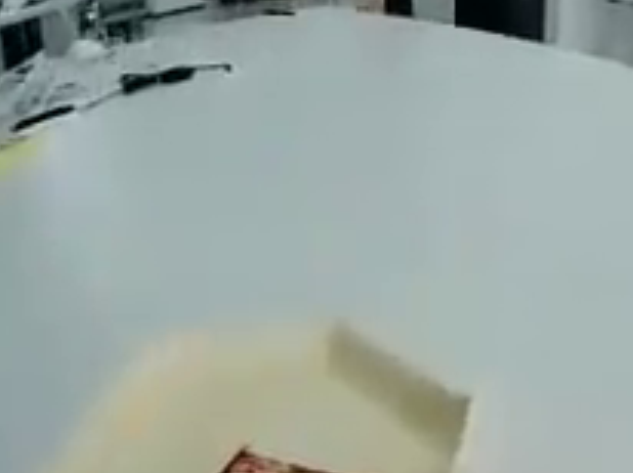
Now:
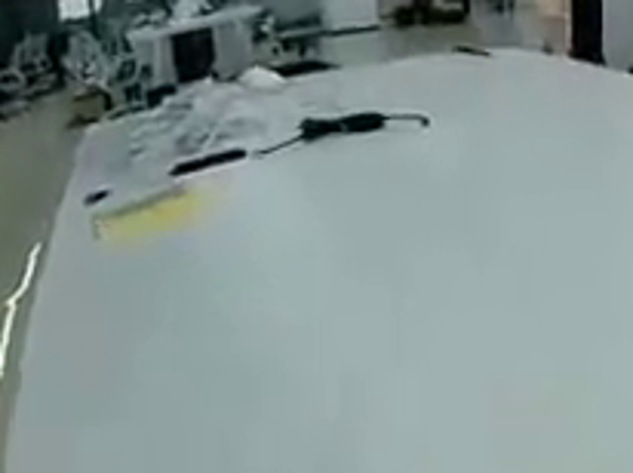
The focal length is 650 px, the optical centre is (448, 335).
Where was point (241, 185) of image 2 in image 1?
[79, 131]
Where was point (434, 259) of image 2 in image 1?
[228, 160]
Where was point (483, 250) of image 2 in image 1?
[268, 151]
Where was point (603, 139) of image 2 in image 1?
[384, 69]
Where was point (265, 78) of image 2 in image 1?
[90, 49]
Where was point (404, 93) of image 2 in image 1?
[222, 49]
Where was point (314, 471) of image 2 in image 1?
[131, 294]
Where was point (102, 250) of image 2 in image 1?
out of view
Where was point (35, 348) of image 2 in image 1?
out of view
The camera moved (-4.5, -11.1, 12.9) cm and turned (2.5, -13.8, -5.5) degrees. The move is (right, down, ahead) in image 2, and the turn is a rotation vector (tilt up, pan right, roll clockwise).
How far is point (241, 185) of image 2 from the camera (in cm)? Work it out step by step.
Match in image 1: (79, 131)
Lens distortion: too large to triangulate
Depth ≈ 83.1 cm
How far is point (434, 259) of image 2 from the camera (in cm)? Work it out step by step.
Match in image 1: (228, 160)
Lens distortion: too large to triangulate
Depth ≈ 60.4 cm
